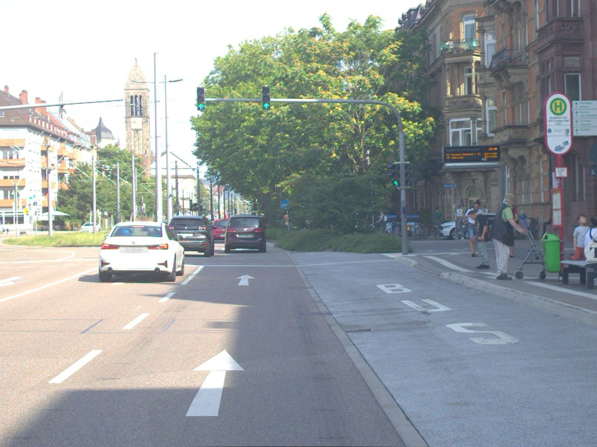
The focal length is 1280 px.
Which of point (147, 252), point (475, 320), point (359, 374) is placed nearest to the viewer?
point (359, 374)

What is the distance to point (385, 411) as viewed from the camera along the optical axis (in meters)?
10.2

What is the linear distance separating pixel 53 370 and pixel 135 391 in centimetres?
185

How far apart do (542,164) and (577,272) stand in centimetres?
3757

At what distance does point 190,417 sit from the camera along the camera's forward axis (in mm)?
9914

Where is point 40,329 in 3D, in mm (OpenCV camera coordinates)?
(-3543, 1452, 17505)

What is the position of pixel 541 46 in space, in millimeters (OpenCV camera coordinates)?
(11198, -8123, 58846)

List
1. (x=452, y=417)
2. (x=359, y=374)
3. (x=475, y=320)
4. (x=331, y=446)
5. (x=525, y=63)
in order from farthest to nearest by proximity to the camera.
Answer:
(x=525, y=63) > (x=475, y=320) > (x=359, y=374) > (x=452, y=417) > (x=331, y=446)

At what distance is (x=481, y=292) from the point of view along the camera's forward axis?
23869 mm

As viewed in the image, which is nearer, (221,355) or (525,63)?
(221,355)

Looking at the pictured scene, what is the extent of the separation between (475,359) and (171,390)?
3.51m

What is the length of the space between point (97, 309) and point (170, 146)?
44712mm

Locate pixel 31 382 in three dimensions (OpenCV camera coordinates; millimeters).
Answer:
(-2504, 1482, 11977)

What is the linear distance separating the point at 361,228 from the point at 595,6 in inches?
534

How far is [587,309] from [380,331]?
278cm

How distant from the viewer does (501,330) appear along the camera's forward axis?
53.4ft

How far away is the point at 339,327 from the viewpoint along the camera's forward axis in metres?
18.1

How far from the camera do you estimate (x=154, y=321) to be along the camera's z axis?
62.8 ft

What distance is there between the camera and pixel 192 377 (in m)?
12.4

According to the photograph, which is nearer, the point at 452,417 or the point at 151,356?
the point at 452,417

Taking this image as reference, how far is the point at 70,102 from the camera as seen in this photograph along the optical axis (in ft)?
145

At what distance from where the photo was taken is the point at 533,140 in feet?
197

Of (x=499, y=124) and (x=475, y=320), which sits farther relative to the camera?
(x=499, y=124)
